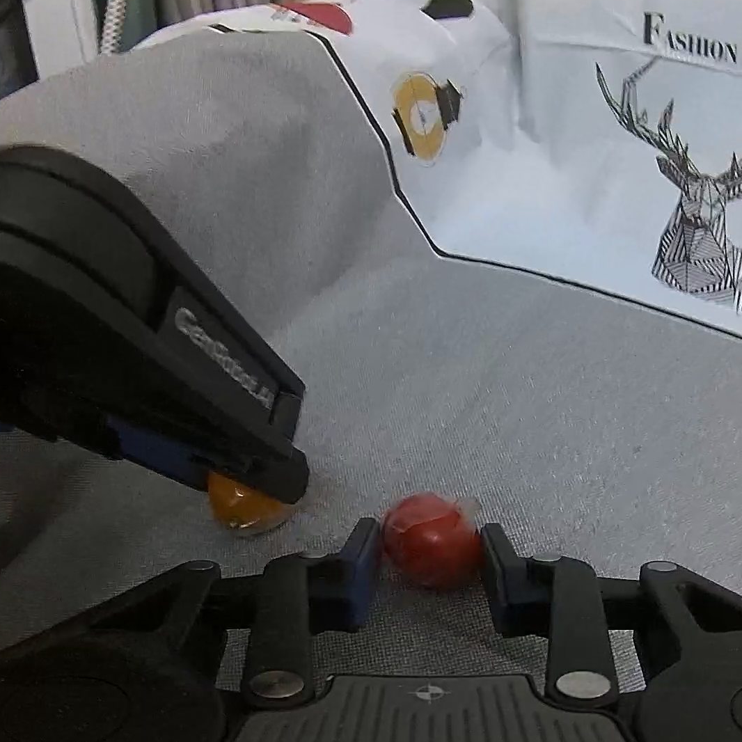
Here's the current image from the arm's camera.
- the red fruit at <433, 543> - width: 0.9 in
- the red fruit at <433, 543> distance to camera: 5.2 in
